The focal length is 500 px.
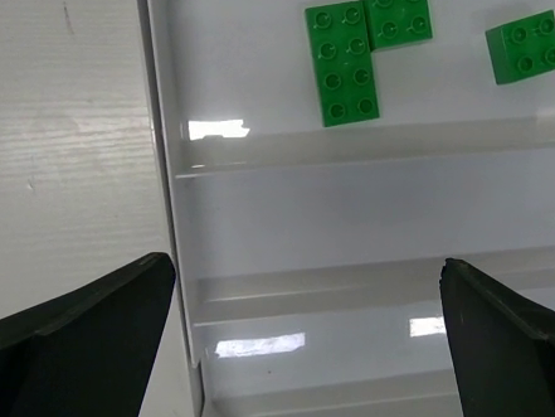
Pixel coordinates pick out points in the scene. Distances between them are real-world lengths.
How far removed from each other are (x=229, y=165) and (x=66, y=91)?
3.82 inches

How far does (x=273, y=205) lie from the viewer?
290 mm

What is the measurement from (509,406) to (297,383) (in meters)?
0.232

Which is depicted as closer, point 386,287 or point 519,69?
point 519,69

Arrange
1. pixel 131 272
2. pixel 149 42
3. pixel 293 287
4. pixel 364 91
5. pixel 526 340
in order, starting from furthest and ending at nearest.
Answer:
pixel 293 287, pixel 364 91, pixel 149 42, pixel 131 272, pixel 526 340

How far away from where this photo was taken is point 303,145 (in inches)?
11.18

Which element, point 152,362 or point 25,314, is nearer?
point 25,314

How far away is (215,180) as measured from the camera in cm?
28.7

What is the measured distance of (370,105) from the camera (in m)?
0.270

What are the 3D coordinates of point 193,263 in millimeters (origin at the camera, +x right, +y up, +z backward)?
(-48, -32, -289)

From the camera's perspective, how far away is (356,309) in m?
0.301

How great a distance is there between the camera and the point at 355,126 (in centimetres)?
28.3

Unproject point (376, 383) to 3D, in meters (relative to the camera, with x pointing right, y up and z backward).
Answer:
(0.064, -0.112, -0.311)

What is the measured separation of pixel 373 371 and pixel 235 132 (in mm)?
171

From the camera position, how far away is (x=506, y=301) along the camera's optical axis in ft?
0.331

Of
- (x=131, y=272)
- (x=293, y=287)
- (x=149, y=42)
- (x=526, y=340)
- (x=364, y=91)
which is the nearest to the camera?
(x=526, y=340)

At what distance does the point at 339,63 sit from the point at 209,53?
0.071 m

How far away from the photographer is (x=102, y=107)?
0.282 metres

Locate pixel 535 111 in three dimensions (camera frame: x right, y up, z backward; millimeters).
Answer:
(154, 58, -282)

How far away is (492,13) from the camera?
27.2 centimetres

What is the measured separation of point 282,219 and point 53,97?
5.61 inches

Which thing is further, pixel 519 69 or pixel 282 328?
pixel 282 328

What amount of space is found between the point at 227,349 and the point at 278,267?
0.198 ft
